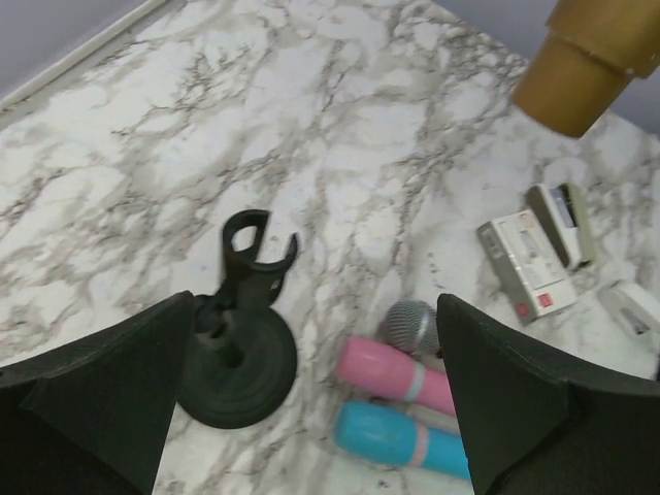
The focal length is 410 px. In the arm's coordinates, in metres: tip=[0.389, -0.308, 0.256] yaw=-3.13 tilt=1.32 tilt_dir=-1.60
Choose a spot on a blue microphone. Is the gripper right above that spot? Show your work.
Blue microphone: pixel (378, 433)
Going straight down, the gripper lands at: (286, 384)
Offset right in the picture ≈ 0.074 m
Offset up in the picture ≈ -0.040 m
Picture right, in the arm's axes = (cos(yaw), sin(yaw)) = (cos(-3.13), sin(-3.13)) = (-1.000, -0.012)
Picture up, in the arm's axes = (-sin(yaw), cos(yaw)) = (0.012, -1.000)
Move = offset right · picture right + offset up · picture up = 0.074 · (-1.000, -0.012) + (-0.040) · (0.012, -1.000) = (-0.074, 0.039) m
Goal = tip + move = (0.389, -0.308) + (-0.074, 0.039) = (0.315, -0.269) m
Distance to move = √((-0.074)² + 0.039²) = 0.084 m
Lined up (within 0.02 m)? 0.084 ≥ 0.02, so no
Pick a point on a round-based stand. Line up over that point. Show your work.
Round-based stand: pixel (239, 368)
Going straight down, the gripper lands at: (286, 384)
Offset right in the picture ≈ -0.041 m
Offset up in the picture ≈ 0.011 m
Picture right, in the arm's axes = (cos(yaw), sin(yaw)) = (cos(-3.13), sin(-3.13)) = (-1.000, -0.012)
Picture up, in the arm's axes = (-sin(yaw), cos(yaw)) = (0.012, -1.000)
Move = offset right · picture right + offset up · picture up = -0.041 · (-1.000, -0.012) + 0.011 · (0.012, -1.000) = (0.041, -0.011) m
Goal = tip + move = (0.389, -0.308) + (0.041, -0.011) = (0.430, -0.319) m
Distance to move = √(0.041² + (-0.011)²) = 0.042 m
Already lined up (within 0.02 m)? 0.042 ≥ 0.02, so no
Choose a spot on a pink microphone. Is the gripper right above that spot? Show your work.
Pink microphone: pixel (369, 365)
Going straight down, the gripper lands at: (286, 384)
Offset right in the picture ≈ 0.067 m
Offset up in the picture ≈ 0.013 m
Picture right, in the arm's axes = (cos(yaw), sin(yaw)) = (cos(-3.13), sin(-3.13)) = (-1.000, -0.012)
Picture up, in the arm's axes = (-sin(yaw), cos(yaw)) = (0.012, -1.000)
Move = offset right · picture right + offset up · picture up = 0.067 · (-1.000, -0.012) + 0.013 · (0.012, -1.000) = (-0.067, -0.014) m
Goal = tip + move = (0.389, -0.308) + (-0.067, -0.014) = (0.322, -0.322) m
Distance to move = √((-0.067)² + (-0.014)²) = 0.068 m
Lined up (within 0.02 m)? 0.068 ≥ 0.02, so no
